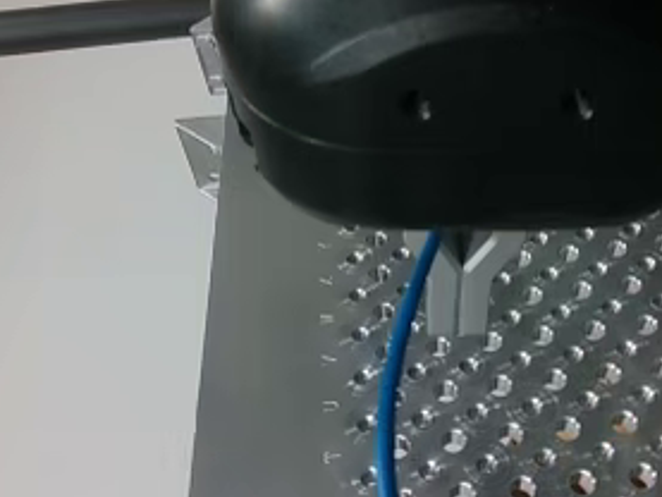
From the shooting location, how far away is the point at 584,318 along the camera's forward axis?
0.274 metres

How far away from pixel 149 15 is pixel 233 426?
0.356m

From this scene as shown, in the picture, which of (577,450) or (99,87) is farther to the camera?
(99,87)

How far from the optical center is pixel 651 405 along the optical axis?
24.5cm

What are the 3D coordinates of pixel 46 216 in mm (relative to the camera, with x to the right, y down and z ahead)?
(-144, -16, 390)

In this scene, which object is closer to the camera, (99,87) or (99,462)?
(99,462)

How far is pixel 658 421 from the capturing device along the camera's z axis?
24.1 centimetres

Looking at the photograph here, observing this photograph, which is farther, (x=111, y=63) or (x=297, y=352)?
(x=111, y=63)

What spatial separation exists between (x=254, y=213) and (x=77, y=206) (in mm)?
110

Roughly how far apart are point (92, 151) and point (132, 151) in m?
0.024

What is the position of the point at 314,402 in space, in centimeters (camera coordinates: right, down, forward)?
(-0.6, 5.7, 26.6)

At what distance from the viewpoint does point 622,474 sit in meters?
0.230

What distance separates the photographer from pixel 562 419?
0.247 meters

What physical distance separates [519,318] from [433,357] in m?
0.038

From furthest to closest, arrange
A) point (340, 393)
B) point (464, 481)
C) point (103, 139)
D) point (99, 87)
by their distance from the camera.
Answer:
point (99, 87) → point (103, 139) → point (340, 393) → point (464, 481)

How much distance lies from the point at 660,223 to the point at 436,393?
0.417 ft

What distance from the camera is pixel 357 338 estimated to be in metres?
0.284

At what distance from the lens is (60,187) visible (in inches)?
15.96

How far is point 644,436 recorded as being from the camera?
0.781 ft

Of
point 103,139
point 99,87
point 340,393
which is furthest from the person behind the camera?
point 99,87

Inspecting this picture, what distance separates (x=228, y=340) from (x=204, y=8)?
0.311 m

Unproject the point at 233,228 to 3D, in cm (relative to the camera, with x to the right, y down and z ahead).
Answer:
(-4.4, -0.9, 33.3)

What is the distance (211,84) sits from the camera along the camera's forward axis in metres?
0.464
